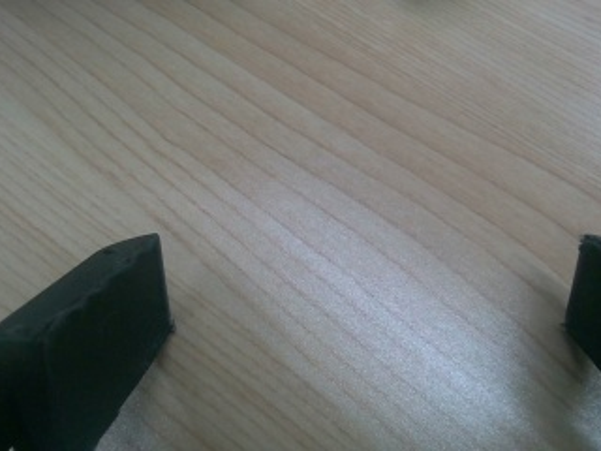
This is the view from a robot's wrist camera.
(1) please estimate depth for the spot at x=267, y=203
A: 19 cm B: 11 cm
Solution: B
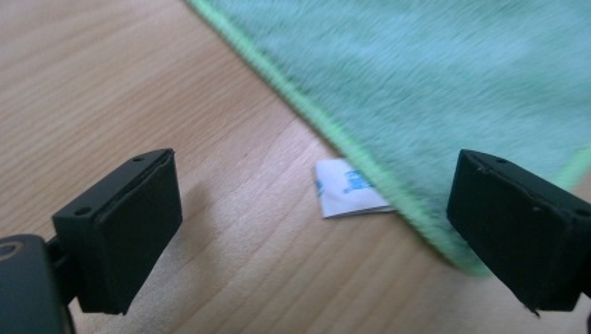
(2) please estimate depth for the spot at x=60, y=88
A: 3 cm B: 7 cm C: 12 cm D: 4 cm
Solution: C
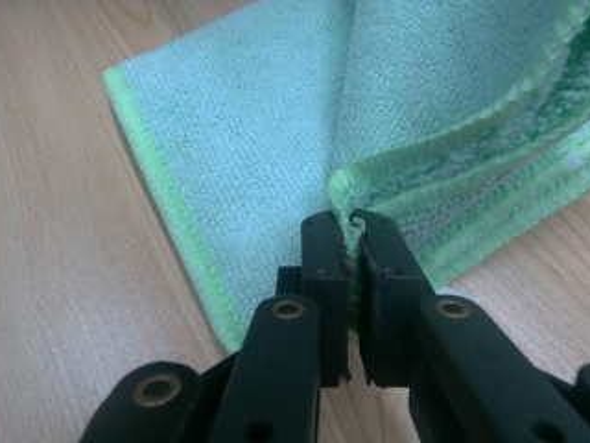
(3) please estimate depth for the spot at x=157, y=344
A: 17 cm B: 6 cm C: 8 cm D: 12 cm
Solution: D
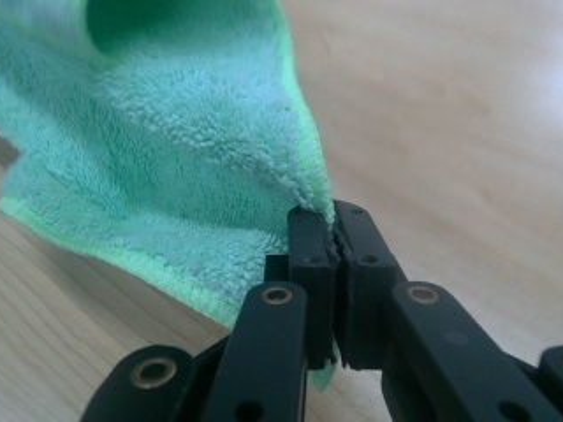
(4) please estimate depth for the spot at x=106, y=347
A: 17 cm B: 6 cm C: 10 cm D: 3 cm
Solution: A
